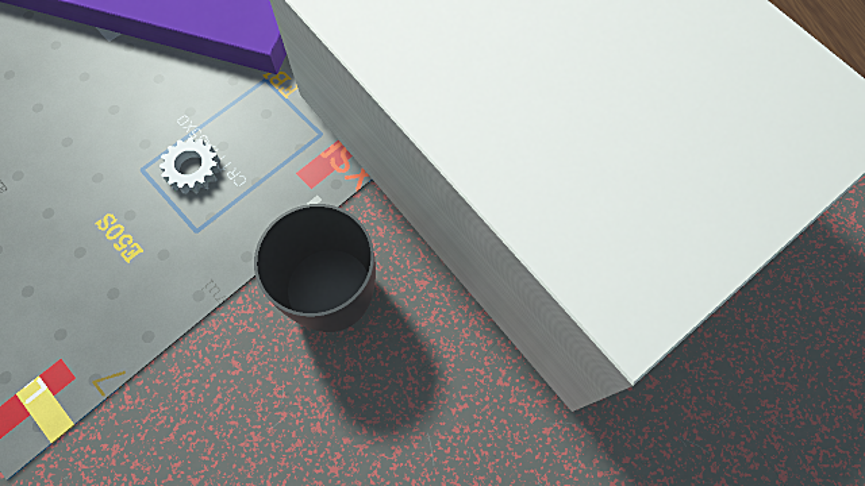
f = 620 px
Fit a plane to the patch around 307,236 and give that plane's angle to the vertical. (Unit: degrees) 6
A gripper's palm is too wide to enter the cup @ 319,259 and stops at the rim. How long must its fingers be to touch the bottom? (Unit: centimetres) 4.4
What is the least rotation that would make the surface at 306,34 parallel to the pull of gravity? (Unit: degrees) 1
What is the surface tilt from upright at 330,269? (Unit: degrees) 90
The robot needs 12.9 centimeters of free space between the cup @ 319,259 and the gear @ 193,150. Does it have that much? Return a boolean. false
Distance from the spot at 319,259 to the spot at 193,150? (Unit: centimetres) 8.9
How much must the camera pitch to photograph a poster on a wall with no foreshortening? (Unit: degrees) 69
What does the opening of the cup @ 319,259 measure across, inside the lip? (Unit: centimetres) 4.6
